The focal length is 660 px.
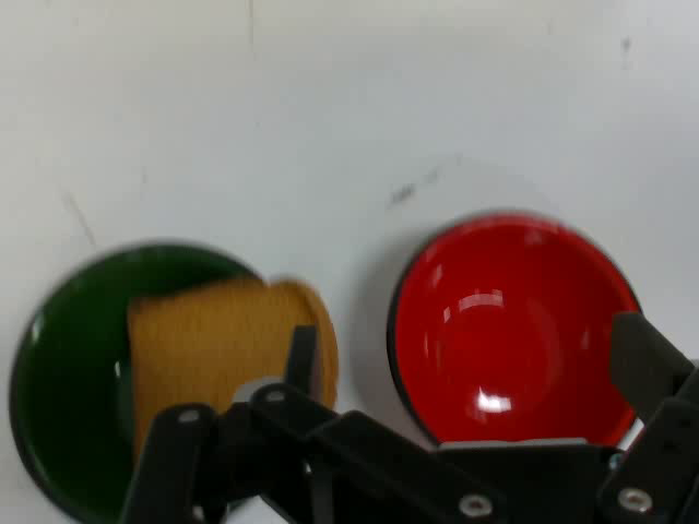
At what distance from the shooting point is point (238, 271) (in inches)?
12.66

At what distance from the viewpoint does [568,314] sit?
331 mm

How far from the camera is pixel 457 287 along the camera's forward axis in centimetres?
33.7

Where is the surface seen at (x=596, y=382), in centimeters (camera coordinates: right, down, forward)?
(11.8, 5.8, 31.8)

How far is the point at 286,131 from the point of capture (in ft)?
1.175

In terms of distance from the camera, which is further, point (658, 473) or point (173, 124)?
point (173, 124)

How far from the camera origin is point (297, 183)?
35.2cm

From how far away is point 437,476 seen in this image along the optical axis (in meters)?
0.100

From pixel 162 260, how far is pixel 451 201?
157 millimetres

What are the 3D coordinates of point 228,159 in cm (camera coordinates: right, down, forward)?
(-6.4, -5.4, 34.9)

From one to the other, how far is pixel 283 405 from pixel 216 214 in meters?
0.226

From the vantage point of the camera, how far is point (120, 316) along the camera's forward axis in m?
0.311

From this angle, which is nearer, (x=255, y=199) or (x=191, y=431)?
(x=191, y=431)

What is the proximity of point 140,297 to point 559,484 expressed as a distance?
245 millimetres

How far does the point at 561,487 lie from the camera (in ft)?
0.348

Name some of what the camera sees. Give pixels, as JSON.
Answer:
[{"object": "tan slab", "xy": [218, 349]}, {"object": "green bowl", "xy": [66, 383]}]

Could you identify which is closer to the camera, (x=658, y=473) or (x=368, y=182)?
(x=658, y=473)

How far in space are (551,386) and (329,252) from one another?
0.428 feet
